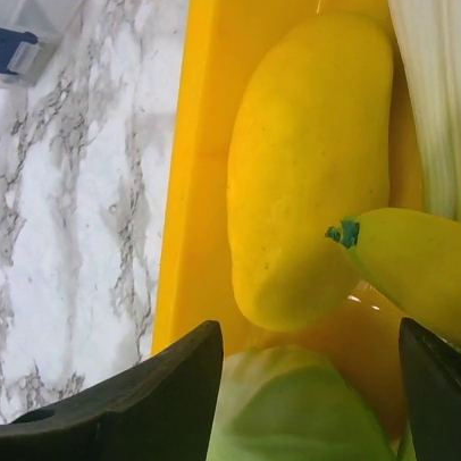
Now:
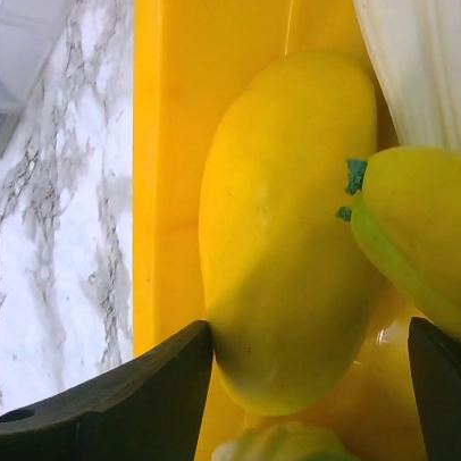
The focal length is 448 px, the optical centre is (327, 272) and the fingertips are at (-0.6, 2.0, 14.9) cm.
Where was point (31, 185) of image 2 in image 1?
[61, 115]
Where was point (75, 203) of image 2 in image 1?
[103, 135]
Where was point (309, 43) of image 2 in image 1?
[339, 4]
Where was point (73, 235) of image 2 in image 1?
[98, 166]
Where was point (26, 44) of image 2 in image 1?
out of view
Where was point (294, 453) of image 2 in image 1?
[292, 365]
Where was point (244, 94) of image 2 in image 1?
[280, 45]
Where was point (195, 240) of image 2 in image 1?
[225, 170]
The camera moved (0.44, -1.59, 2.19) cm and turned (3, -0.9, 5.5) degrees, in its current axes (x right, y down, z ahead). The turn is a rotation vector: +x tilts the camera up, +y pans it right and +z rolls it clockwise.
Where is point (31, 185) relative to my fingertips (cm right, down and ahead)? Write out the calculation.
In image 1: (61, 115)
Lens distortion: small
Without the rotation = (61, 115) rotated by (-3, 0.9, -5.5) degrees = (62, 167)
Shift in x = 62 - 31 = 31 px
Pixels from centre = 62 - 327 = -265 px
Depth = (focal length * move right - pixels from centre * move ahead) / shift = (448 * 0.44 - (-265) * 2.19) / 31 = (197.12 - (-580.35)) / 31 = 777.47 / 31 = 25.1 cm
Right of the camera ~ -16.9 cm
Down from the camera ~ -5.0 cm
Offset = (right, down, depth) - fingertips = (-16.9, -5.0, 25.1) - (-0.6, 2.0, 14.9) = (-16.3, -7.0, 10.2) cm
Between the fingers? no
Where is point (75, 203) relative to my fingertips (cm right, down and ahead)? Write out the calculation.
In image 1: (103, 135)
Lens distortion: small
Without the rotation = (103, 135) rotated by (-3, 0.9, -5.5) degrees = (104, 182)
Shift in x = 104 - 75 = 29 px
Pixels from centre = 104 - 327 = -223 px
Depth = (focal length * move right - pixels from centre * move ahead) / shift = (448 * 0.44 - (-223) * 2.19) / 29 = (197.12 - (-488.37)) / 29 = 685.49 / 29 = 23.6 cm
Right of the camera ~ -13.5 cm
Down from the camera ~ -3.7 cm
Offset = (right, down, depth) - fingertips = (-13.5, -3.7, 23.6) - (-0.6, 2.0, 14.9) = (-12.9, -5.7, 8.7) cm
Between the fingers? no
